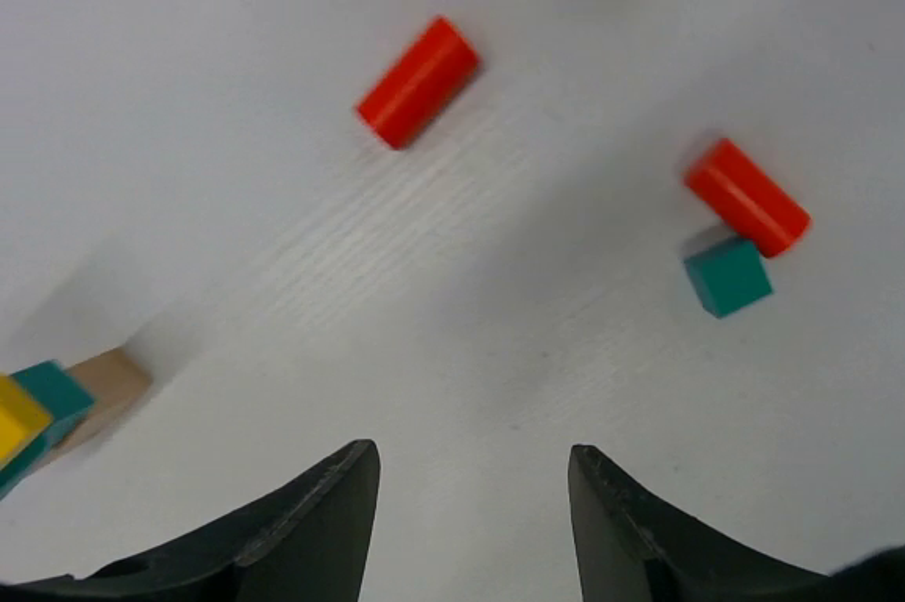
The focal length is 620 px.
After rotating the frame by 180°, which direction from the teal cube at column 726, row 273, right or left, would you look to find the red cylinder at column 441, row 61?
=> right
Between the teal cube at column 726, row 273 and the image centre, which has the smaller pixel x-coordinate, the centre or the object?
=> the centre
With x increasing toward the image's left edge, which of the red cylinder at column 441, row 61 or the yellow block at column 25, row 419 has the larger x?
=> the yellow block
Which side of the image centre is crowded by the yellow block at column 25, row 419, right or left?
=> left
